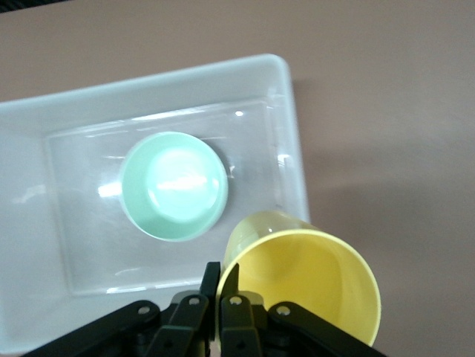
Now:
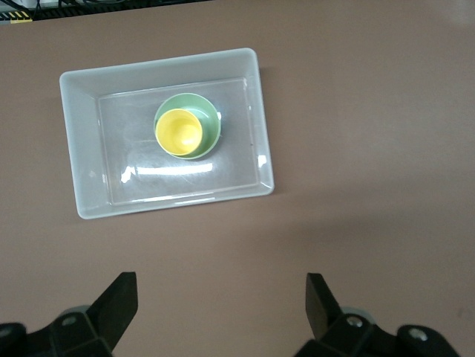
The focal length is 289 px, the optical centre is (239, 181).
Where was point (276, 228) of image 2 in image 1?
hidden
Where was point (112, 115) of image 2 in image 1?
[66, 162]
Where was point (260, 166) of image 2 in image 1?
hidden
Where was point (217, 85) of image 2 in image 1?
[222, 112]
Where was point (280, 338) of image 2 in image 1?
out of view
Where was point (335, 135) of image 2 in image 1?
[417, 189]
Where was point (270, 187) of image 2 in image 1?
hidden
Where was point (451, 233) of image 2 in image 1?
out of view
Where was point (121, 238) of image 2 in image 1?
hidden
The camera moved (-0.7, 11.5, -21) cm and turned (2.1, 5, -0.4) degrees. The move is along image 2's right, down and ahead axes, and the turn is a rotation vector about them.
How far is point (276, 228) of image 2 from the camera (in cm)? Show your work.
Same point in image 1: hidden, so can't triangulate
Depth ≈ 56.9 cm
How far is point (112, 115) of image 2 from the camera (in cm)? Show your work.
Same point in image 1: (66, 162)
Lens distortion: small
Without the rotation = (66, 162) rotated by (-2.1, -5, 0.4) degrees = (30, 170)
Shift in x = 30 − 112 = -82 px
Pixels from centre = 30 − 239 = -209 px
Depth = (focal length × move right − pixels from centre × move ahead) / shift = (289 × (-0.7) − (-209) × (-21)) / (-82) = (-202.3 − 4389) / (-82) = -4591.3 / (-82) = 56.0 cm
